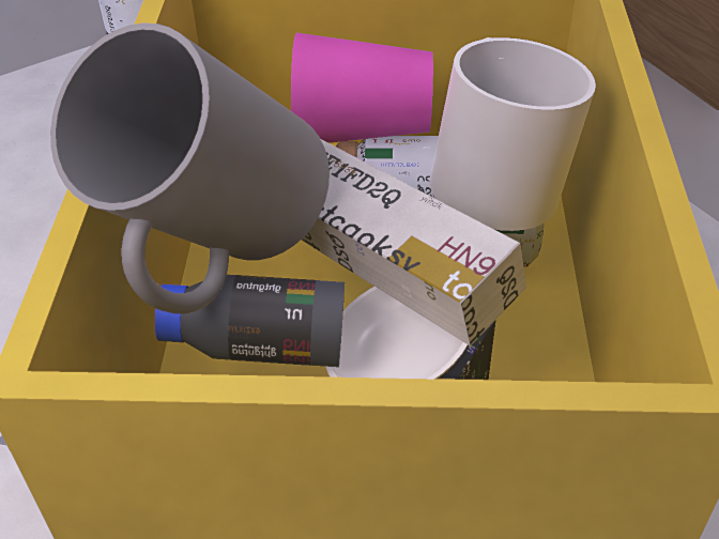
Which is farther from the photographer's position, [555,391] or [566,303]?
[566,303]

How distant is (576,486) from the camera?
0.39m

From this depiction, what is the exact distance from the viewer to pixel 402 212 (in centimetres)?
47.9

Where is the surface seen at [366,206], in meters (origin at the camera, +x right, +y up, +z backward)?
(0.004, 0.033, -0.487)

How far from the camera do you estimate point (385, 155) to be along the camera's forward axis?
59.6 centimetres

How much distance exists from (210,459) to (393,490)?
0.08m

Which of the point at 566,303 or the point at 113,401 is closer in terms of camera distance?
the point at 113,401

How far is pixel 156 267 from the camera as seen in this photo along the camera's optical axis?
1.885 feet

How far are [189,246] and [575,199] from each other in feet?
0.90

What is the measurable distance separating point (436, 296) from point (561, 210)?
0.881 ft

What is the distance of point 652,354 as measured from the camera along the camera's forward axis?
447mm

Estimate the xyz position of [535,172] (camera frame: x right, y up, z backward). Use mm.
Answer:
(96, 53, -509)

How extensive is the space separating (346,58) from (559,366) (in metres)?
0.23

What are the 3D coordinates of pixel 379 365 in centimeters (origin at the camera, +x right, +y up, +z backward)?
(1.1, -5.1, -49.5)

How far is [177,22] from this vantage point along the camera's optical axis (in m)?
0.62

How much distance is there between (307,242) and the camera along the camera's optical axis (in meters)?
0.53

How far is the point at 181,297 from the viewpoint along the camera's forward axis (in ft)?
1.42

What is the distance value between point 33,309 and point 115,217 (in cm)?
10.2

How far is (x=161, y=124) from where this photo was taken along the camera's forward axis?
470mm

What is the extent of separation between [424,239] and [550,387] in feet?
0.41
